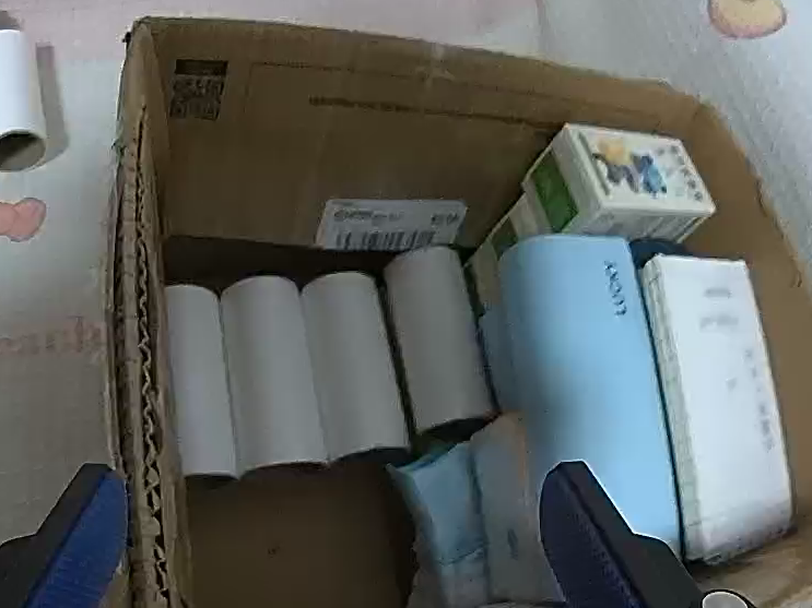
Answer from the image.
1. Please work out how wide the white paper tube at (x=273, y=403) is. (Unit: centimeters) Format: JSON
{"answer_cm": 3.9}
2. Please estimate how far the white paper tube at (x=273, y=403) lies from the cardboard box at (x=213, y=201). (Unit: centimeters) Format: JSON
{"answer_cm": 9.8}
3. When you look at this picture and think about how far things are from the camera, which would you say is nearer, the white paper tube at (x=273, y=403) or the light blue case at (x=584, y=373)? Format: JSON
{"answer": "light blue case"}
